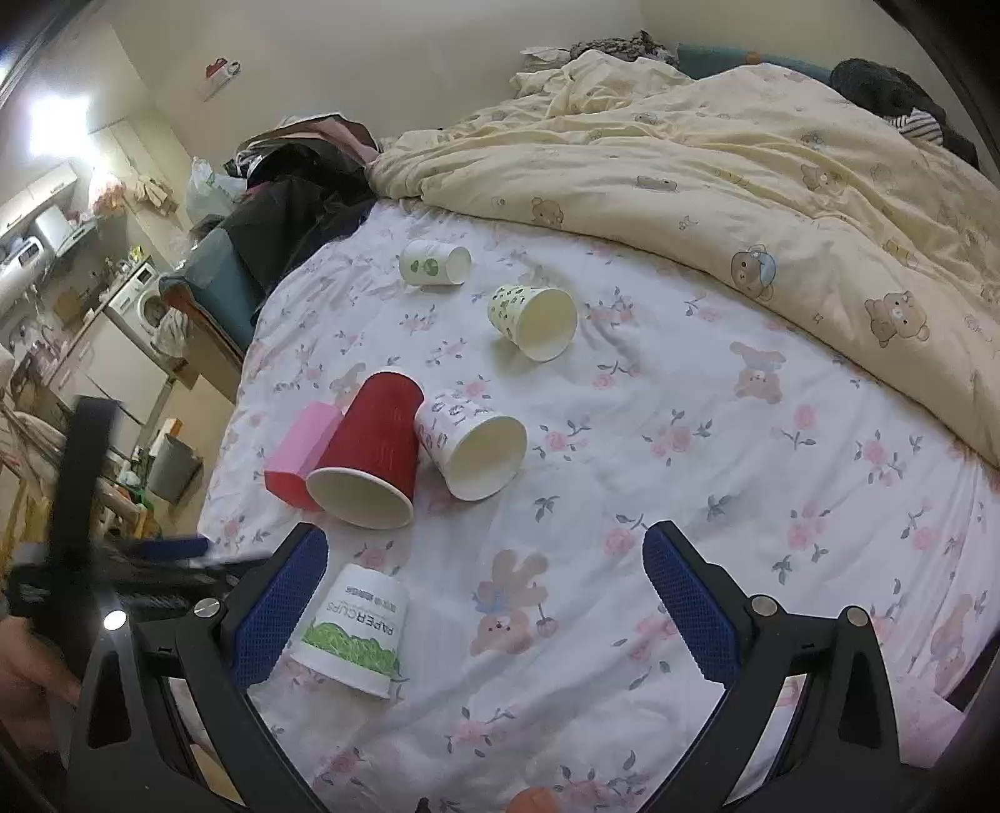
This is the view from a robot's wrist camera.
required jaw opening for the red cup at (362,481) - 7.0 cm
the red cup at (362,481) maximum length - 12.9 cm
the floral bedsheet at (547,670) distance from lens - 19.4 cm
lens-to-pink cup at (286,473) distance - 29.9 cm
